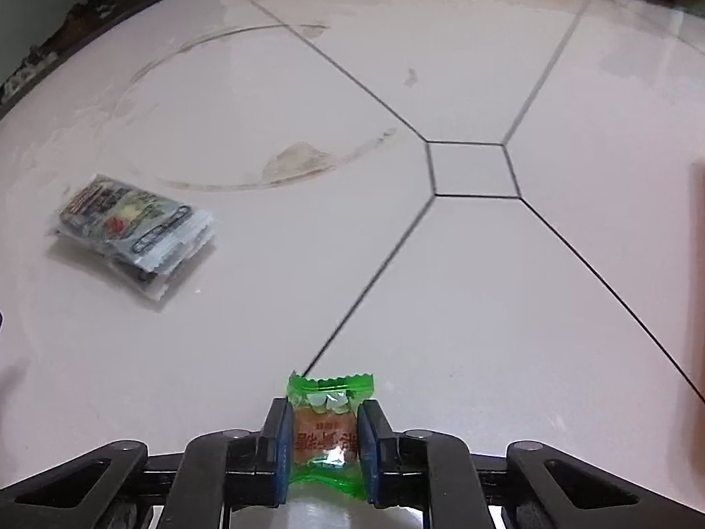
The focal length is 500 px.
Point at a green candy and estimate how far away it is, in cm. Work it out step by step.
Position in the image: (330, 436)
Opposite edges: (328, 486), (330, 378)
Size in the image = √((330 - 328)² + (486 - 378)²) = 108 px
True size ≈ 3.2 cm
Distance from the camera = focal length · true size / size in the image = 500 · 3.2 / 108 = 14.8 cm
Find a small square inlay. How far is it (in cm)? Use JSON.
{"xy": [474, 169], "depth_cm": 25.5}
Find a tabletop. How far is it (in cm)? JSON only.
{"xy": [460, 298], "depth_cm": 20.6}
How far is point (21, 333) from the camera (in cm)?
20.9
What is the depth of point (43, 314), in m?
0.21
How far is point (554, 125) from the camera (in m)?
0.28
